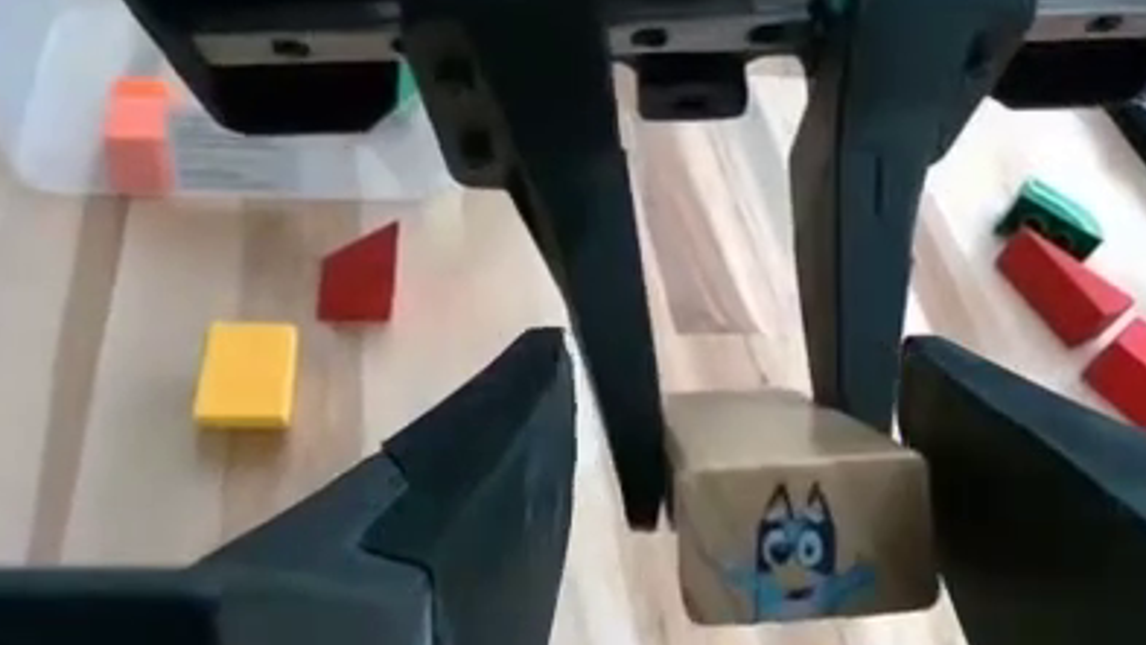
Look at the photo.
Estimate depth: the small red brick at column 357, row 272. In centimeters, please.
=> 37.1 centimeters
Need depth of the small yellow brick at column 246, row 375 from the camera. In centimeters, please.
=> 32.5 centimeters
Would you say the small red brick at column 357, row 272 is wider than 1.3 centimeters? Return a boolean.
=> true
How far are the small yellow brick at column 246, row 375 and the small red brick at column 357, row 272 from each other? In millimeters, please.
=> 61 millimeters
